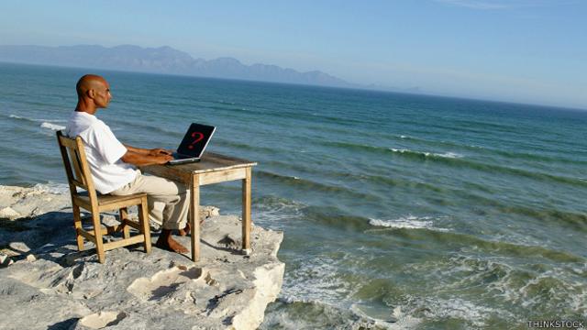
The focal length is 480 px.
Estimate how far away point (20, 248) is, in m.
6.168
